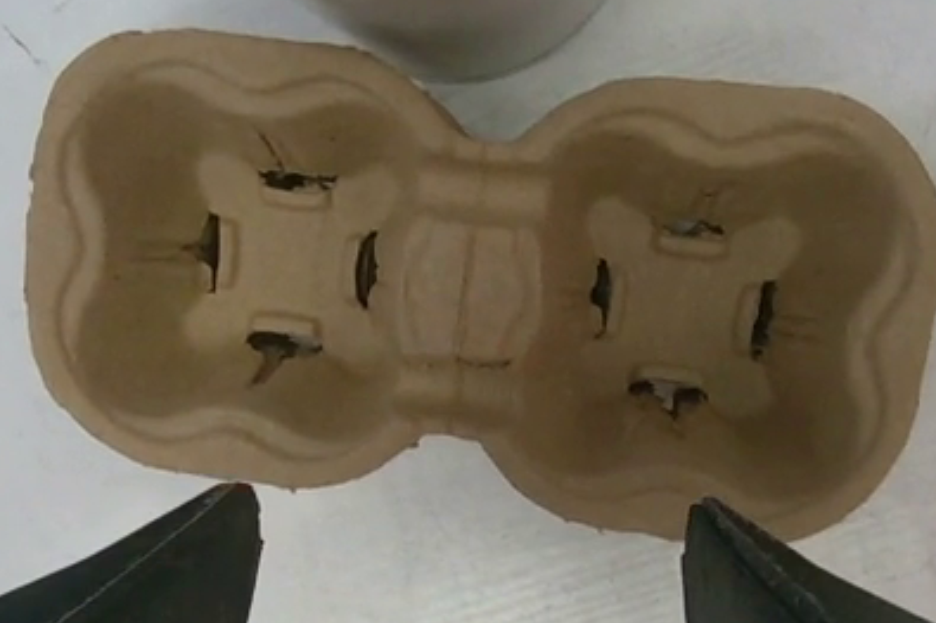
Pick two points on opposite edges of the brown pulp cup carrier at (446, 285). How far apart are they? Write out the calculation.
Real span ≈ 21.6 cm
Edge pixels: (29, 246), (930, 331)
Apparent span = √((930 − 29)² + (331 − 246)²) = 905 px
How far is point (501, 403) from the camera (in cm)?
22.8
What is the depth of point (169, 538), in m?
0.116
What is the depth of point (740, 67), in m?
0.272
